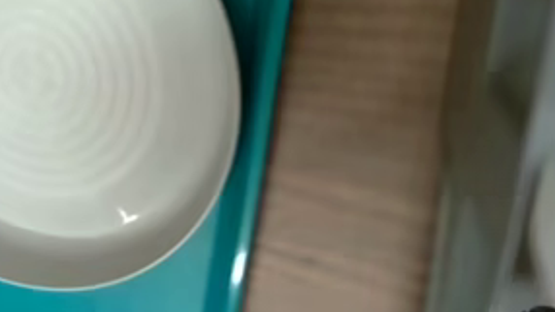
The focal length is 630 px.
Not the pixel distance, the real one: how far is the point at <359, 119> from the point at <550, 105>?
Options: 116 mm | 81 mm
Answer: 116 mm
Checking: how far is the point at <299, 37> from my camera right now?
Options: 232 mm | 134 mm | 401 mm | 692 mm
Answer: 232 mm
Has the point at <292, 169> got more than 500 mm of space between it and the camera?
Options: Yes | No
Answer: No
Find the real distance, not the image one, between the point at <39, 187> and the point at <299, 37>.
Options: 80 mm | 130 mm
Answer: 130 mm
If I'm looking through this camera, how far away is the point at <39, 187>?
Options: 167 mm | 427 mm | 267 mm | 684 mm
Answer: 267 mm
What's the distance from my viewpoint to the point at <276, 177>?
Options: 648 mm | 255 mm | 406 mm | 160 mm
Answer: 255 mm
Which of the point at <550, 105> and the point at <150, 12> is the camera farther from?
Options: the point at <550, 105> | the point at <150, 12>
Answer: the point at <150, 12>
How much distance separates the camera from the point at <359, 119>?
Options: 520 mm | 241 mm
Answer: 241 mm
